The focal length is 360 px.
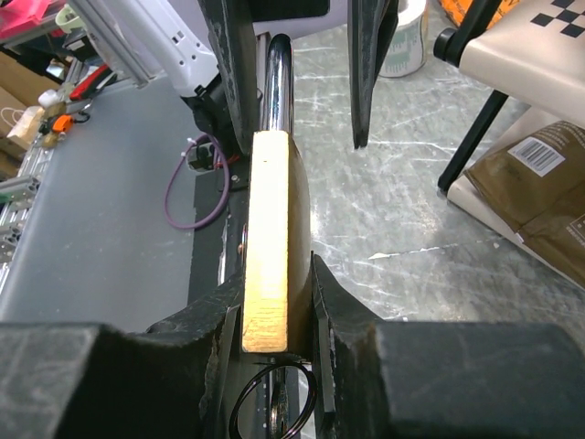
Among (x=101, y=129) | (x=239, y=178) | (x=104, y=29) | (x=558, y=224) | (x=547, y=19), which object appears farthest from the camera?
(x=101, y=129)

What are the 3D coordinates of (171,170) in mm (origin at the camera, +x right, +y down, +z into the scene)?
(-231, -85, 649)

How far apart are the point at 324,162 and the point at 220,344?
504 mm

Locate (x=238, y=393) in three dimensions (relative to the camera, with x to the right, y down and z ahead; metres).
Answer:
(-0.016, 0.047, 0.096)

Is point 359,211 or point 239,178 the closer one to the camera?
point 359,211

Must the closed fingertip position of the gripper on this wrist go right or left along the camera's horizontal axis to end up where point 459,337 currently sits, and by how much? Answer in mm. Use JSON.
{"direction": "right", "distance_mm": 20}

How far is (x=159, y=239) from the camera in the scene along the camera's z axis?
58.1cm

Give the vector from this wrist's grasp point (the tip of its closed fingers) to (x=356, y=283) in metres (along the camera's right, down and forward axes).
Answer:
(0.079, 0.065, 0.308)

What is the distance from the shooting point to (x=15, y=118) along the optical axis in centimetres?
201.9

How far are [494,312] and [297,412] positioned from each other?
247mm

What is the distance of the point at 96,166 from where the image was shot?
720 mm

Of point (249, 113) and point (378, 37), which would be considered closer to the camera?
point (249, 113)

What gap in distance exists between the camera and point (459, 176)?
46.0cm

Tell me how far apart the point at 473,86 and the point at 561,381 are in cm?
61.7

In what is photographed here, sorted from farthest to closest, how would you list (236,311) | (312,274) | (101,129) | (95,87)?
(95,87)
(101,129)
(312,274)
(236,311)

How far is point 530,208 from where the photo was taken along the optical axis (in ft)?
1.28

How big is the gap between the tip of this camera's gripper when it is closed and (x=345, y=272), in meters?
0.33

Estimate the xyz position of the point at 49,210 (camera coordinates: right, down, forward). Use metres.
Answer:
(-0.488, -0.013, 0.696)

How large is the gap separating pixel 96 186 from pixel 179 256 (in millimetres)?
278

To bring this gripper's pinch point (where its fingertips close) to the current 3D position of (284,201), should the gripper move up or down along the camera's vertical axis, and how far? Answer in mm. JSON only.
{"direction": "up", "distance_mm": 23}

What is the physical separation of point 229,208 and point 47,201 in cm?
42.1

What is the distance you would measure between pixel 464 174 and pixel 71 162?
75.3cm

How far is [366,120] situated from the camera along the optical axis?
134 mm

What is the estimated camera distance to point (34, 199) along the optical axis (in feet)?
2.39

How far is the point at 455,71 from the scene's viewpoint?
0.57 m

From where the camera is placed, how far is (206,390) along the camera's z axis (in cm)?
6.5

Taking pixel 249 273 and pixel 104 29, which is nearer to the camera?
pixel 249 273
